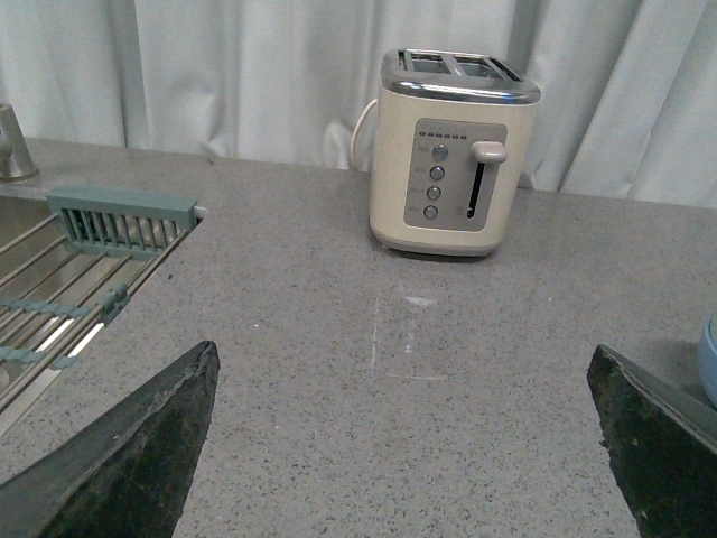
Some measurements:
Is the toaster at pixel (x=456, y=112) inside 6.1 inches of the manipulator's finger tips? no
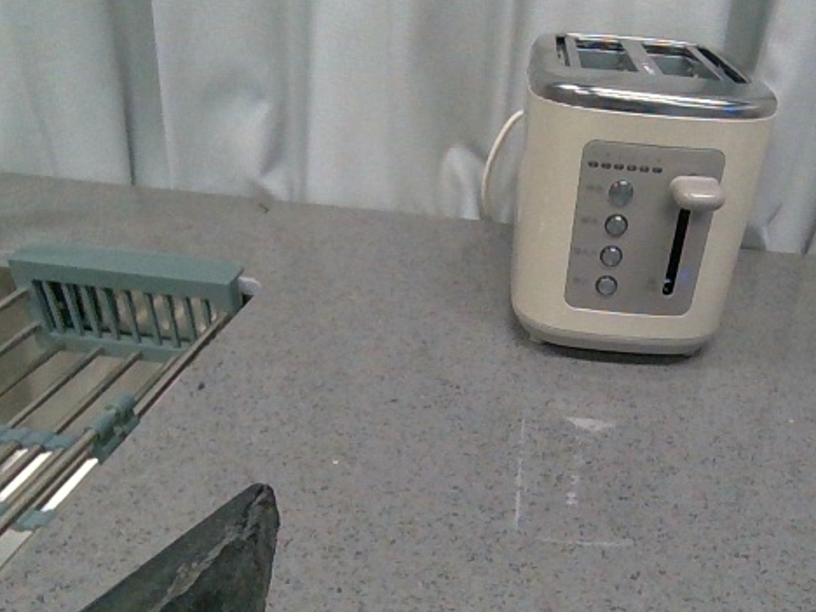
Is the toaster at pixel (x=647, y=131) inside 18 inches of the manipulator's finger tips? yes
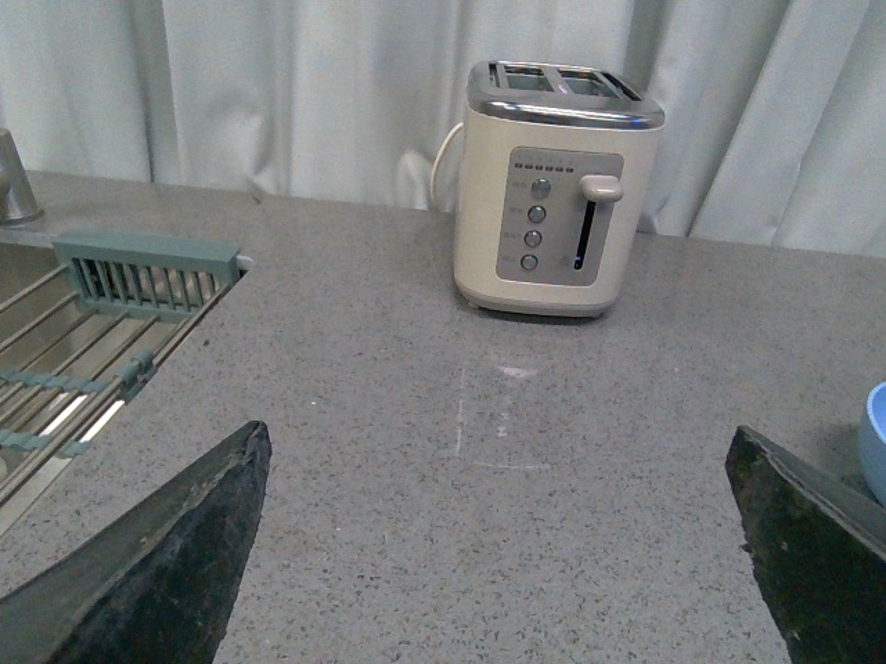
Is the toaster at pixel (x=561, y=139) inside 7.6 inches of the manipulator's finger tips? no
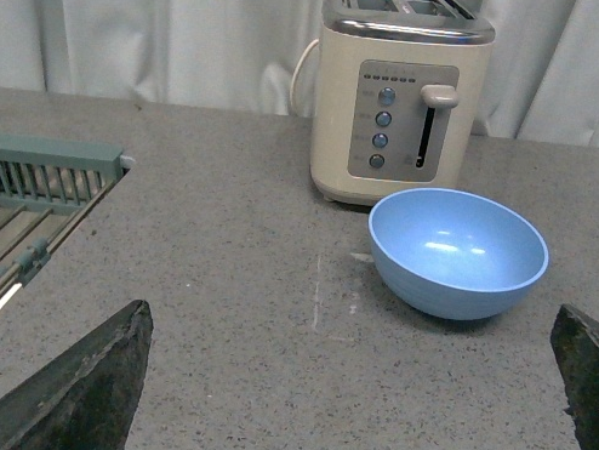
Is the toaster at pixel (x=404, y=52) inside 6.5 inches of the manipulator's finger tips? no
